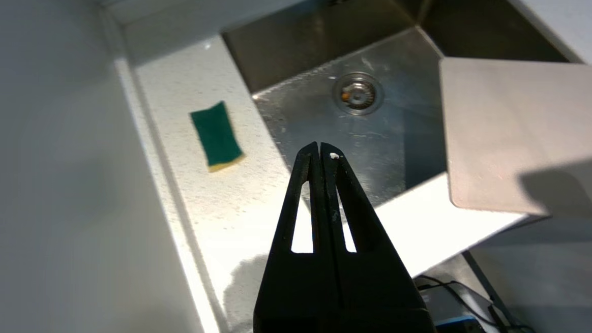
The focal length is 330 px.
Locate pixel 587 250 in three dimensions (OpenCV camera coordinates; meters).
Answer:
(0.618, 0.178, 0.706)

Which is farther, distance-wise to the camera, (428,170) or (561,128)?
(428,170)

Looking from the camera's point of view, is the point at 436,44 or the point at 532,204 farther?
the point at 436,44

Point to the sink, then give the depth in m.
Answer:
(293, 43), 0.700 m

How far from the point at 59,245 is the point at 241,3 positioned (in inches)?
20.70

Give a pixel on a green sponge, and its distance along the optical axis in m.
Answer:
(217, 134), 0.476 m

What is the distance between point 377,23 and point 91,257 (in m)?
0.752

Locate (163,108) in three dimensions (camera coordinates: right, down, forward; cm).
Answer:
(-20.9, -9.2, 51.7)

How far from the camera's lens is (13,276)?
6.55 inches

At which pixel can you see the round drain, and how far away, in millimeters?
(357, 93), 795 millimeters

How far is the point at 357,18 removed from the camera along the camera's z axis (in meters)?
0.729

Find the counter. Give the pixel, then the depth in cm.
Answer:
(210, 206), 46.0 cm

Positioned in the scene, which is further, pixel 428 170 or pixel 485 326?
pixel 485 326

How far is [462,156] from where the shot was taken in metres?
0.468

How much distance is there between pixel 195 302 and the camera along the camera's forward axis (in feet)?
1.255

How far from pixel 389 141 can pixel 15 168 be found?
669 millimetres

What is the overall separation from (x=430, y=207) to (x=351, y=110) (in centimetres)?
38.4

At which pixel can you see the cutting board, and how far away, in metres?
(522,129), 0.482 metres

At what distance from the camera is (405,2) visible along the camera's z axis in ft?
2.446

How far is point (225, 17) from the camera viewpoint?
0.586 m

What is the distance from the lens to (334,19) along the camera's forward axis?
69.9 centimetres

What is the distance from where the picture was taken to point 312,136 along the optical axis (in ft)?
2.484
